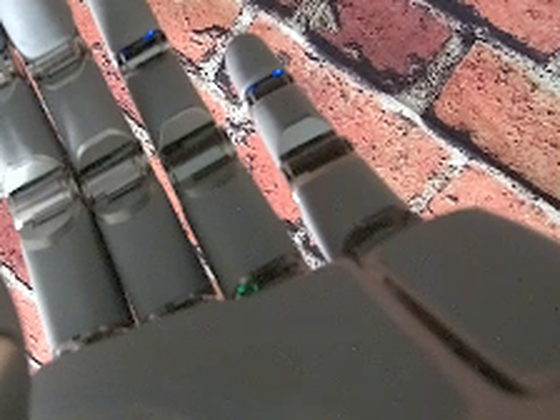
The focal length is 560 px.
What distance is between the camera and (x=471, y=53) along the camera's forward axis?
46.0cm

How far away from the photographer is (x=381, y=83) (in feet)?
1.511

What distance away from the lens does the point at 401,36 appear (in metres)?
0.455

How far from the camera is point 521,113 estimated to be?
0.472m

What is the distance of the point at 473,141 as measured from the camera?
474 mm

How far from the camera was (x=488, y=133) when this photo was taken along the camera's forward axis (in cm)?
47.4

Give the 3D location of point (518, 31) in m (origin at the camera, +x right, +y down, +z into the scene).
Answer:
(0.160, -0.119, 0.459)

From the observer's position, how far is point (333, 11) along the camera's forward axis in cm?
44.8

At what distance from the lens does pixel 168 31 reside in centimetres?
44.6

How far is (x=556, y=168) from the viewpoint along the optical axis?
0.481 metres
